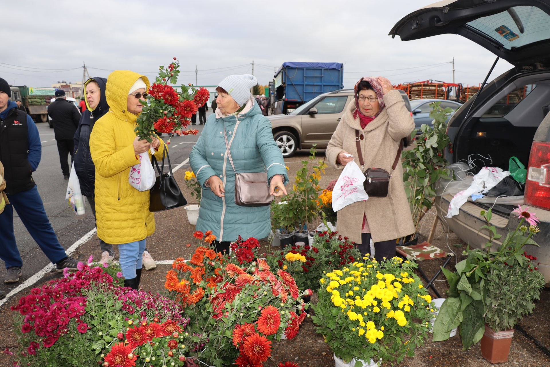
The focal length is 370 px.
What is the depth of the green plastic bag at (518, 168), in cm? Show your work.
Edges: (509, 159), (525, 179)
Actual span ≈ 25.0 cm
Apparent span = √((525 - 509)² + (179 - 159)²) = 26 px
Depth = focal length × actual span / apparent span = 370 × 25.0 / 26 = 355.8 cm
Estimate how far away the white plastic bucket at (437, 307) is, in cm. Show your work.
Edges: (432, 299), (453, 336)
Actual span ≈ 32.0 cm
Apparent span = √((453 - 432)² + (336 - 299)²) = 43 px
Depth = focal length × actual span / apparent span = 370 × 32.0 / 43 = 275.3 cm
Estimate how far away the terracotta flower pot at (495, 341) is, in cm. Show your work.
Edges: (501, 330), (493, 363)
Actual span ≈ 23.0 cm
Apparent span = √((501 - 493)² + (363 - 330)²) = 34 px
Depth = focal length × actual span / apparent span = 370 × 23.0 / 34 = 250.3 cm
